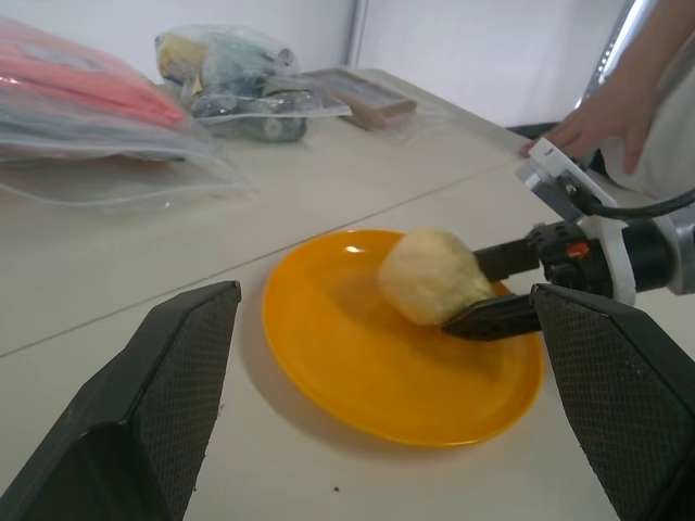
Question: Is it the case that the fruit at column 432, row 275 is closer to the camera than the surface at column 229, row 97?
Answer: Yes.

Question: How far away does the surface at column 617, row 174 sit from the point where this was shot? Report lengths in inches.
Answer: 26.0 inches.

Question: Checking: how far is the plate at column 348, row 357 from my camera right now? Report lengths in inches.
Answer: 11.1 inches.

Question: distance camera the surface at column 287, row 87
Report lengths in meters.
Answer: 0.496 meters.

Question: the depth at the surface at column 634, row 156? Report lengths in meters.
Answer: 0.536 meters.

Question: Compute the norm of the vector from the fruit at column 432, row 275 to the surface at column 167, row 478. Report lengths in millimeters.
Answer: 249 millimeters.

